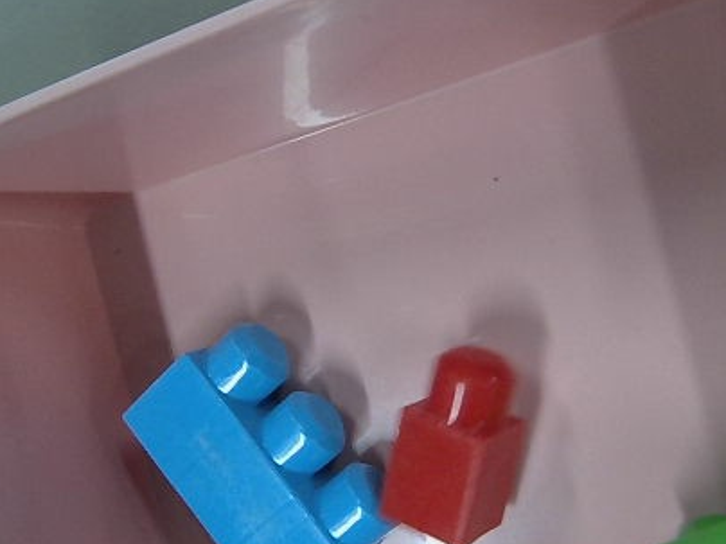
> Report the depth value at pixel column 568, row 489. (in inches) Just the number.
11.1
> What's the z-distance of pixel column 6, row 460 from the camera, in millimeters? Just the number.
275
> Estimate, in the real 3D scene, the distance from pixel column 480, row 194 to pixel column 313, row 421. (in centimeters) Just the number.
9.6
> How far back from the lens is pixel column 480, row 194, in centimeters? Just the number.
28.5
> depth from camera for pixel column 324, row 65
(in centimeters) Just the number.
24.1
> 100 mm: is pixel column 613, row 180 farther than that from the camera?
yep
